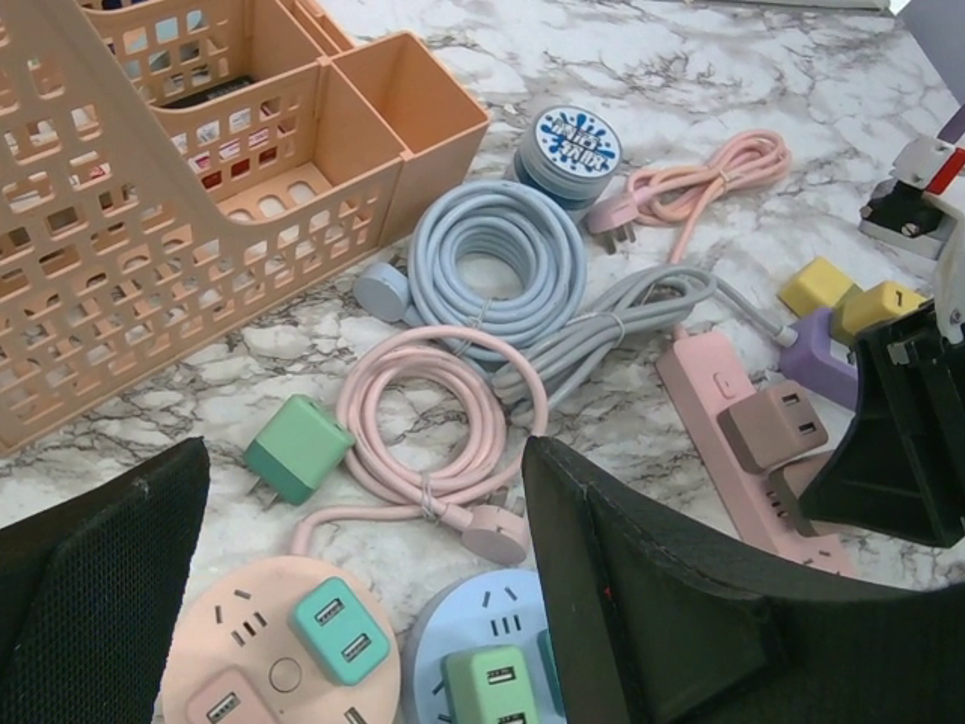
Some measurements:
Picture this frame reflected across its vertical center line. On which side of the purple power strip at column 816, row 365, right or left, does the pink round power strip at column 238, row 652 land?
right
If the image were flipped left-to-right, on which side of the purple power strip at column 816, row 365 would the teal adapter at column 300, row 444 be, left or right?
right
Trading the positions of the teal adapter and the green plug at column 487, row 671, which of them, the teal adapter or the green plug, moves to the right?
the teal adapter
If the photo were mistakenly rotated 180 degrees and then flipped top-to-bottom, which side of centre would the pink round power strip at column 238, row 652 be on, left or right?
right
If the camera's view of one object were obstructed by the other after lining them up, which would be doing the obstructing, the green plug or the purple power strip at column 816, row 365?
the green plug
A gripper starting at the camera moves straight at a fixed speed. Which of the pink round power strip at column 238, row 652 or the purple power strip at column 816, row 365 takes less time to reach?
the pink round power strip
